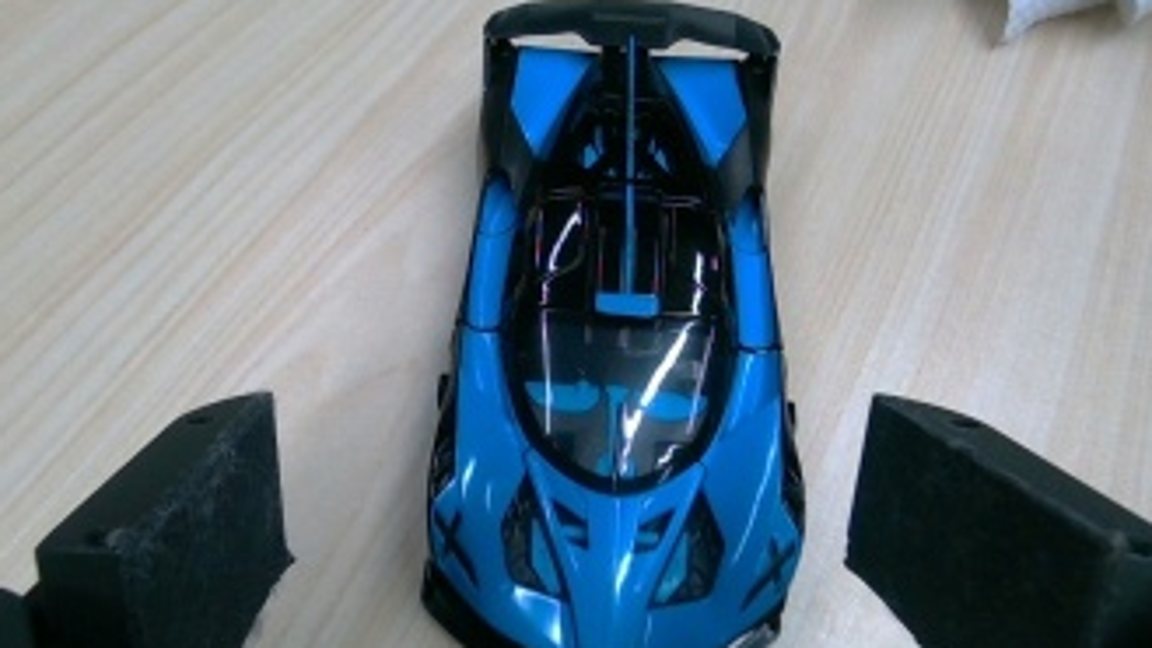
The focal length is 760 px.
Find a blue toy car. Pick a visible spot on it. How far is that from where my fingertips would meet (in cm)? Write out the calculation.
Where the fingertips would meet: pixel (565, 436), depth ≈ 11.4 cm
Blue toy car: pixel (618, 492), depth ≈ 13.5 cm
Ahead = object depth - fingertip depth = 13.5 - 11.4 = 2.1 cm
Right of the fingertips ≈ 1.1 cm
Down from the fingertips ≈ 1.1 cm
Total distance = sqrt(ahead^2 + right^2 + down^2) = sqrt(2.1^2 + 1.1^2 + 1.1^2) = 2.6 cm
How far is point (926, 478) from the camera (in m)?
0.072
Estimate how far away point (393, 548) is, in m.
0.154
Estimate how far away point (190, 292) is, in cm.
18.3
